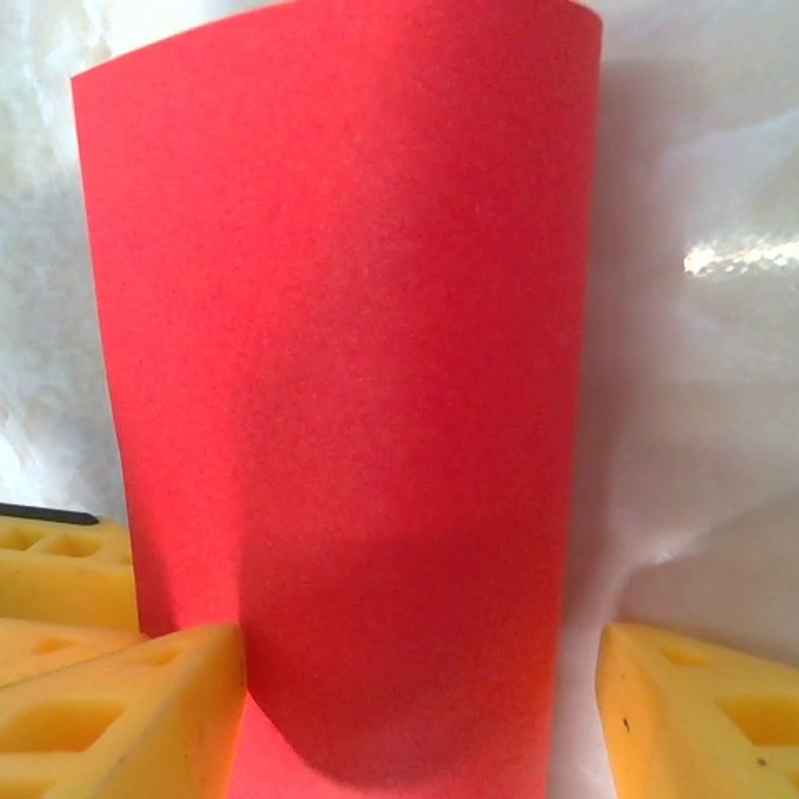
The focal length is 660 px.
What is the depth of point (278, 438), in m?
0.078
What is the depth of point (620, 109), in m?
0.078
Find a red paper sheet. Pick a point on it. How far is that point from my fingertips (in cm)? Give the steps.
Where the fingertips would meet: pixel (422, 653), depth ~ 9.3 cm
Red paper sheet: pixel (338, 190), depth ~ 6.7 cm
Ahead = object depth - fingertip depth = 6.7 - 9.3 = -2.6 cm
Right of the fingertips ~ -0.9 cm
Down from the fingertips ~ -5.7 cm
Distance = sqrt(ahead**2 + right**2 + down**2) = sqrt((-2.6)**2 + (-0.9)**2 + (-5.7)**2) = 6.3 cm
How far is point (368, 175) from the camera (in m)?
0.065
